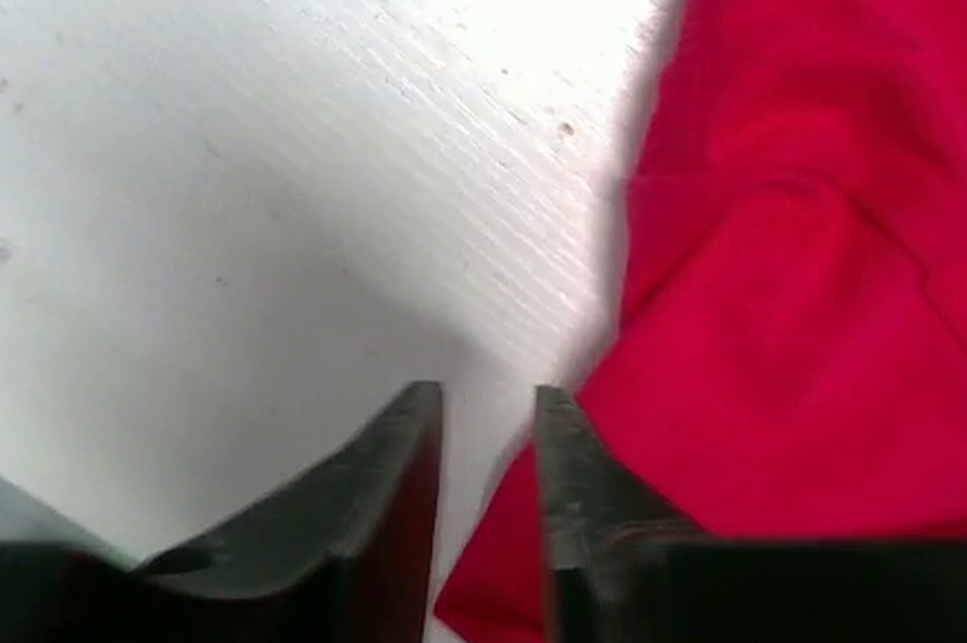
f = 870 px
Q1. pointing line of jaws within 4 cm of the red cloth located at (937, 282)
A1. nope

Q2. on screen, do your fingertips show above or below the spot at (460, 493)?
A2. above

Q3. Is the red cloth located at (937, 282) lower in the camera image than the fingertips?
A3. nope

